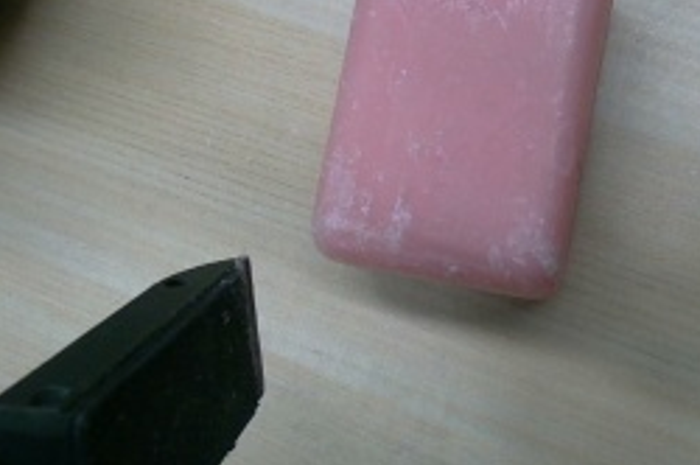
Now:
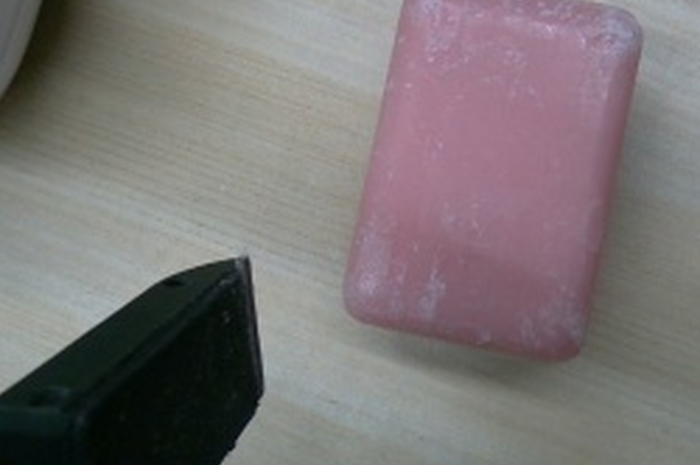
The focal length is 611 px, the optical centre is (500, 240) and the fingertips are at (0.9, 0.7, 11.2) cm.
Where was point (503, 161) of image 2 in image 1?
[468, 85]
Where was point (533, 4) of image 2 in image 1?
out of view
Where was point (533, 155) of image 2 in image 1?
[499, 78]
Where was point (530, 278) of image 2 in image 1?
[497, 204]
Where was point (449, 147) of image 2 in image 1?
[413, 73]
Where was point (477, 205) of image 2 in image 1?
[442, 132]
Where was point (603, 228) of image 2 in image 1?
[576, 153]
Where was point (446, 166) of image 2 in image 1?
[410, 93]
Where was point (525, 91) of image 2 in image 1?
[489, 12]
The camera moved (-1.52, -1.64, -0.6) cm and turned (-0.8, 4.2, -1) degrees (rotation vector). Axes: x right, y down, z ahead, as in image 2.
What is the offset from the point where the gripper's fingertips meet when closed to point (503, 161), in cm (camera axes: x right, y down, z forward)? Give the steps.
Match in image 1: (468, 85)
Lens distortion: small
Without the rotation = (468, 85) rotated by (0.8, -4.2, 1) degrees = (425, 74)
Disparity in y = 74 - 161 = -87 px
Pixels from centre = 74 - 240 = -166 px
Depth = (focal length · move down - pixels from centre · move ahead) / disparity = (611 · (-1.64) - (-166) · (-0.6)) / (-87) = (-1002.04 - 99.6) / (-87) = -1101.64 / (-87) = 12.7 cm
Right of the camera = (x - centre x) · depth / focal length = (503 - 500) · 12.7 / 611 = 0.1 cm
Down from the camera = (y - centre y) · depth / focal length = (161 - 240) · 12.7 / 611 = -1.6 cm
From the fingertips = (right, down, depth) - fingertips = (0.1, -1.6, 12.7) - (0.9, 0.7, 11.2) = (-0.8, -2.3, 1.5) cm
Between the fingers? no
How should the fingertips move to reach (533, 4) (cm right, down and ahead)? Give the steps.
Match in image 1: out of view, so can't triangulate
Estimated depth ≈ 12.9 cm
Right of the camera = (x - centre x) · depth / focal length = (533 - 500) · 12.9 / 611 = 0.7 cm
Down from the camera = (y - centre y) · depth / focal length = (4 - 240) · 12.9 / 611 = -5.0 cm
From the fingertips = (right, down, depth) - fingertips = (0.7, -5.0, 12.9) - (0.9, 0.7, 11.2) = (-0.2, -5.7, 1.7) cm
Between the fingers? no
